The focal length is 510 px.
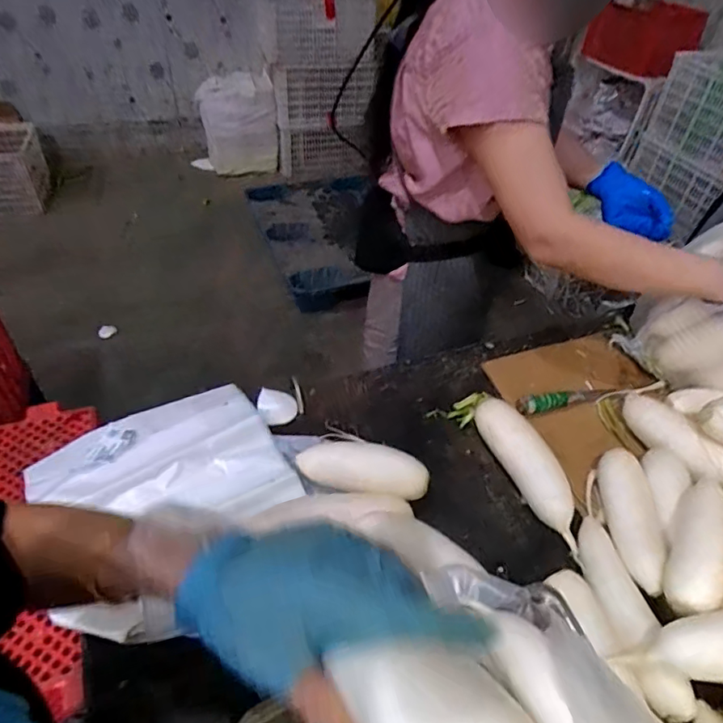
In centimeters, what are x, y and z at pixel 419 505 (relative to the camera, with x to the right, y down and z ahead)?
(7.6, 19.1, 67.5)

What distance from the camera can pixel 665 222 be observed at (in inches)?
29.29

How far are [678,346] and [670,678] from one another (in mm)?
442

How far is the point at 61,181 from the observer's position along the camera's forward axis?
5.138 feet

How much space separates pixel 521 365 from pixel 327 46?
1310 millimetres

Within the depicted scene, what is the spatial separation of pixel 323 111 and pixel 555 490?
2.39 m

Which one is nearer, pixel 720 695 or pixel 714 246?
pixel 720 695

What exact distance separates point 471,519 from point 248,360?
1802mm

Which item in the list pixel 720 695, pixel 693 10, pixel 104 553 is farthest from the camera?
pixel 693 10

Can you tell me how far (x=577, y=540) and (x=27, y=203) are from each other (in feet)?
5.50

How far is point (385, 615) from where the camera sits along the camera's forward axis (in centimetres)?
25.9

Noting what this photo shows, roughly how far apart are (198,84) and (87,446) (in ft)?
5.46

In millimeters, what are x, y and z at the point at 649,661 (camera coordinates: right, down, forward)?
(266, 276, 472)

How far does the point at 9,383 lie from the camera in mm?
1093

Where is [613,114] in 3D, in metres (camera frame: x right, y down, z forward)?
(1.019, -0.999, 2.068)

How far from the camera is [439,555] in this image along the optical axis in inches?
20.70

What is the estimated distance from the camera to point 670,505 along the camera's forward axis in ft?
2.06

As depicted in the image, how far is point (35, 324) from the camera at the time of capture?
173.1 centimetres

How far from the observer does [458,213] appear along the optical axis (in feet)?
2.53

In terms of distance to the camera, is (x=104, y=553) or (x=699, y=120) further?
(x=699, y=120)

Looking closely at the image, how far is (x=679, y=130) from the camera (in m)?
1.67

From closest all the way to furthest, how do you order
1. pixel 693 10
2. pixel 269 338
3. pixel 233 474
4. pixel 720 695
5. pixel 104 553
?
1. pixel 104 553
2. pixel 720 695
3. pixel 233 474
4. pixel 693 10
5. pixel 269 338

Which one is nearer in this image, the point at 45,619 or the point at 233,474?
the point at 45,619
